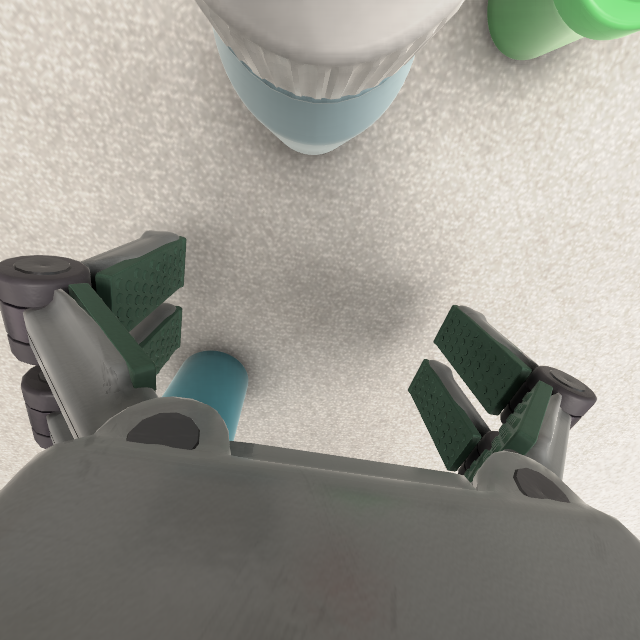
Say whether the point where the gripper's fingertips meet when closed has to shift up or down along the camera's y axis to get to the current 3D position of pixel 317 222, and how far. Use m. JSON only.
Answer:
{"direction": "up", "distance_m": 0.052}

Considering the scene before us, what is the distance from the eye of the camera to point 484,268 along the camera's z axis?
0.536ft

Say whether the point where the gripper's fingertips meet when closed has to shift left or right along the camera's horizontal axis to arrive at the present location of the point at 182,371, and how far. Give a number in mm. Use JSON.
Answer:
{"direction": "left", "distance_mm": 76}

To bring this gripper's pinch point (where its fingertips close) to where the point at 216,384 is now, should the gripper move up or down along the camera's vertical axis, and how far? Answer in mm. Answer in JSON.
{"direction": "down", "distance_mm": 33}

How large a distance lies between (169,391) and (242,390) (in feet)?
0.131

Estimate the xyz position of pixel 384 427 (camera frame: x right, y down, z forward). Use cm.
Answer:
(5.0, 8.3, 22.2)

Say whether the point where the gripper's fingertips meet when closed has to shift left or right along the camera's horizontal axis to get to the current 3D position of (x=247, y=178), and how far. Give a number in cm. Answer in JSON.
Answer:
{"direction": "left", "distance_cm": 3.2}

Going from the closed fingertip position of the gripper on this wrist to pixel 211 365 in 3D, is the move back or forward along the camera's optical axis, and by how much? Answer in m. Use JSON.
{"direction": "forward", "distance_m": 0.038}

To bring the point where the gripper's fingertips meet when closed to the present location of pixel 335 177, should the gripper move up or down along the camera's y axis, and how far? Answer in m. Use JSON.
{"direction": "up", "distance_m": 0.071}

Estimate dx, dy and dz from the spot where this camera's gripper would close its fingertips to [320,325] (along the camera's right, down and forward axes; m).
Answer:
(0.003, 0.001, 0.048)

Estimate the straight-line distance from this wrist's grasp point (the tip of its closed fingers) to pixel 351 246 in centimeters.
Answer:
5.3

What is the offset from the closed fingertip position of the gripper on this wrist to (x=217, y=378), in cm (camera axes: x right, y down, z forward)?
(-5.4, 3.0, 3.1)

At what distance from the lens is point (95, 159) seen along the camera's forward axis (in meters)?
0.132

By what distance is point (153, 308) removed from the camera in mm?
95

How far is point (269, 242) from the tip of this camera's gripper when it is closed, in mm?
55

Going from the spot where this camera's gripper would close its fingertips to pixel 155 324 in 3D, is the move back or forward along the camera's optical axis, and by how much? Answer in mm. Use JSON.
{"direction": "back", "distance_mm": 23}

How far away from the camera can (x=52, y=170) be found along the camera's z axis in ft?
0.437

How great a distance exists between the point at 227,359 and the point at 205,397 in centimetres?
3.6

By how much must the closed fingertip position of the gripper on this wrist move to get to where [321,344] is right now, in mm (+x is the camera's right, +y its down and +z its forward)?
(4, 13, 55)

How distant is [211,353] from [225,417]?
0.047 m
